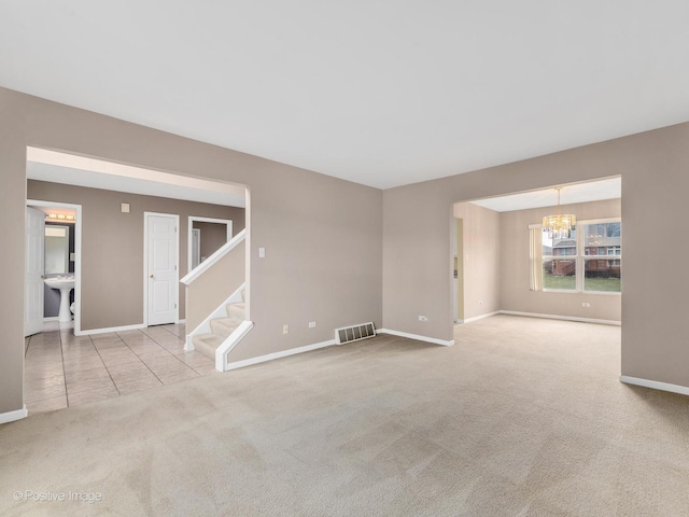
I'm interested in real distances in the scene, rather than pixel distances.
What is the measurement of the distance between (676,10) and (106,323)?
7644 mm

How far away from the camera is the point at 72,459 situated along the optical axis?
2045mm

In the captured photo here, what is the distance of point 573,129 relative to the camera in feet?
10.5

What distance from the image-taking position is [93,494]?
5.67ft

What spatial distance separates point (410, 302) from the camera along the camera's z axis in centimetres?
540

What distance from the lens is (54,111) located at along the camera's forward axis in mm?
2693

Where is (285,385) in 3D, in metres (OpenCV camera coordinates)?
(-0.62, 1.34, 3.32)

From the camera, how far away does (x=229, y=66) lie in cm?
222

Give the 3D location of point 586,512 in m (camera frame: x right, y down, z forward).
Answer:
(1.24, 1.30, 1.61)

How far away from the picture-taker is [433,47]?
2.02 meters

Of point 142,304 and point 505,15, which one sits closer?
point 505,15

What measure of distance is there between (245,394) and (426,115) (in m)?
3.19

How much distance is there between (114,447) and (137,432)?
0.20 m

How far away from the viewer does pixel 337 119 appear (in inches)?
120

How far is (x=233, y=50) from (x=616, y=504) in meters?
3.45

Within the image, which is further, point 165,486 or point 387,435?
point 387,435

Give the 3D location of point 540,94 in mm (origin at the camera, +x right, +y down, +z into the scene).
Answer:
(1595, -1333, 2551)

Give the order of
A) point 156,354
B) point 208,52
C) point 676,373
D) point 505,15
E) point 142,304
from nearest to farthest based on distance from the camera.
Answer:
point 505,15 < point 208,52 < point 676,373 < point 156,354 < point 142,304

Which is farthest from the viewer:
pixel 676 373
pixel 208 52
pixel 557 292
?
pixel 557 292

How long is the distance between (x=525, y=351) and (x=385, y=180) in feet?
11.0

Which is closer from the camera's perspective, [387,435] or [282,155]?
[387,435]

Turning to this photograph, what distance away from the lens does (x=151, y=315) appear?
6.10m

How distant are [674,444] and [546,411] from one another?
0.77 meters
